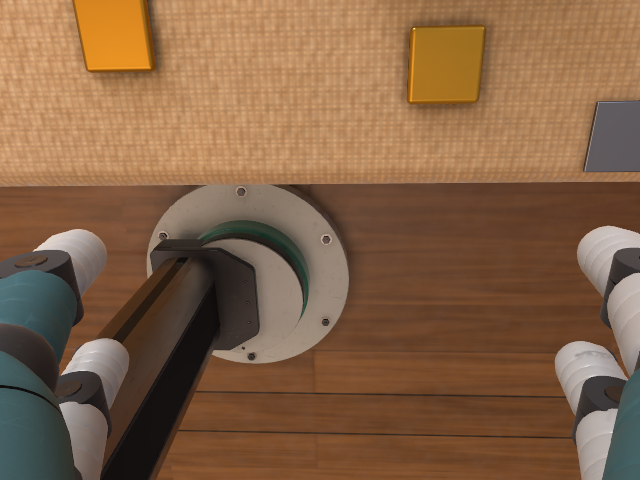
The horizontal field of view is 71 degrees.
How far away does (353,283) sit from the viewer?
110.2 cm

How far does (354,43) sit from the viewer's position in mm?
245

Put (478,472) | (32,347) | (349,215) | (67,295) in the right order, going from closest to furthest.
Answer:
(32,347) → (67,295) → (349,215) → (478,472)

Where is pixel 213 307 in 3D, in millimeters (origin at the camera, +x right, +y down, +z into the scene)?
(-221, 140, 931)

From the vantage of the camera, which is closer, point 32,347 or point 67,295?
point 32,347

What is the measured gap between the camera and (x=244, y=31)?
0.804 feet

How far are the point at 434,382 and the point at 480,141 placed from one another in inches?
41.62

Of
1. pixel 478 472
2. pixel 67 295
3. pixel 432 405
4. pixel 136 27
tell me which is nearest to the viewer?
pixel 67 295

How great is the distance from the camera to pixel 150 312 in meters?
0.719

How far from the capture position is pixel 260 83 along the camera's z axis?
10.02 inches

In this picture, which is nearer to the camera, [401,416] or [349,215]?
[349,215]

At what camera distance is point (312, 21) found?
9.51 inches

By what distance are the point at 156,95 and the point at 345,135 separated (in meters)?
0.112

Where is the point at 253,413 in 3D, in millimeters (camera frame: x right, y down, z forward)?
(-188, 489, 1266)

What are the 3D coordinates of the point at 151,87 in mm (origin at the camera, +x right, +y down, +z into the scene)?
(-97, -88, 258)

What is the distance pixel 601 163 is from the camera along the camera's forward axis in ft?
0.853

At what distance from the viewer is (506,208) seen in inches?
39.95

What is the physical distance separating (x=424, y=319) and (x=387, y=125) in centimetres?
93.7

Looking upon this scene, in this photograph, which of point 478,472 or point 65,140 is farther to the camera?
point 478,472

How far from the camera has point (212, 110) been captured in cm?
26.1

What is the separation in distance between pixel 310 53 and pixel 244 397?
115.4cm

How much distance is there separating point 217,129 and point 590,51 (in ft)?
0.690

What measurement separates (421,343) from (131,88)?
1.033 m
